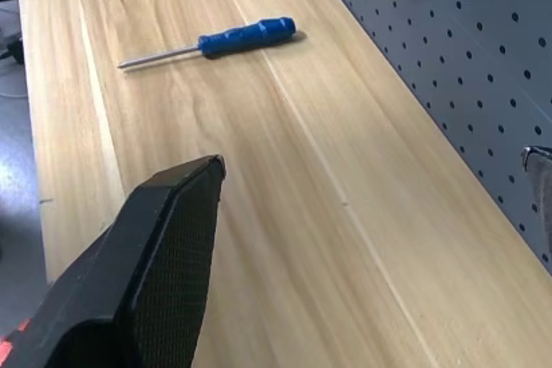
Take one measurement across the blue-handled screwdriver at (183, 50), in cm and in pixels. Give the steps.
Actual size ≈ 15.3 cm
Opposite edges: (118, 65), (294, 26)
Apparent size = √((294 − 118)² + (65 − 26)²) = 180 px
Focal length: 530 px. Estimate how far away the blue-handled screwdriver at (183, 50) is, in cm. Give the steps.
Depth = focal length × actual size / apparent size = 530 × 15.3 / 180 = 45.0 cm
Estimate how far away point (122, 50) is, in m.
0.459
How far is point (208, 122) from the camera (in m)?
0.408
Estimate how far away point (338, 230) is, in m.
0.353
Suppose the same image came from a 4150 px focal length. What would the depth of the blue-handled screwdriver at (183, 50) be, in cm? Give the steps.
Depth = focal length × actual size / apparent size = 4150 × 15.3 / 180 = 352.8 cm
